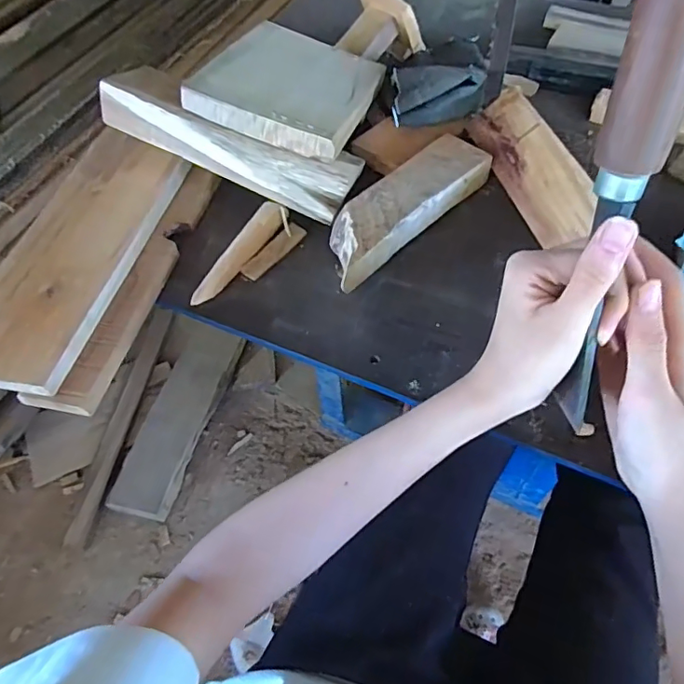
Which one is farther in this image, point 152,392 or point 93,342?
point 152,392

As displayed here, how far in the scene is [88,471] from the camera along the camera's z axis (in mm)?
1153

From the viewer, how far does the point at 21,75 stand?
1285mm

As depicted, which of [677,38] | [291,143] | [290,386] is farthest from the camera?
[290,386]

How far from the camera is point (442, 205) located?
1.532ft

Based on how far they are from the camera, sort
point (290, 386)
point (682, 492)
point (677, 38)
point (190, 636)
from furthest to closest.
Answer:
point (290, 386) > point (190, 636) > point (682, 492) > point (677, 38)

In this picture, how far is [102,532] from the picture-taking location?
105.6 cm

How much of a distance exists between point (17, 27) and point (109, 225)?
1182 millimetres

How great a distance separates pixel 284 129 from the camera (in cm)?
45.1

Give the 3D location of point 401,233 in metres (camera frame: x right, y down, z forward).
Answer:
(0.050, -0.093, 0.446)

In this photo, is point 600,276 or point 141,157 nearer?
point 600,276

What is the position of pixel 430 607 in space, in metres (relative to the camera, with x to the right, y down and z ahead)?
(0.083, 0.247, 0.488)

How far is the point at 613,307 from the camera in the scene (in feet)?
0.891

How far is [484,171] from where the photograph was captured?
0.490 m

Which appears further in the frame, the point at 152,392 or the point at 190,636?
the point at 152,392

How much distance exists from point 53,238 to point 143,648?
0.345 metres

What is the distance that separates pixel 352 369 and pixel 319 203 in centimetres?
15.6

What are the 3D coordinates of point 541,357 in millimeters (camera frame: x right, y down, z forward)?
(108, 8, 283)

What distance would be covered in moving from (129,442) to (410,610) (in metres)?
0.853

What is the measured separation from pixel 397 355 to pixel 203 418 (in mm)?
873

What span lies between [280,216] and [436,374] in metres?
0.205

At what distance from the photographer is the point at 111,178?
508 millimetres

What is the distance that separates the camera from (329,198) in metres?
0.463
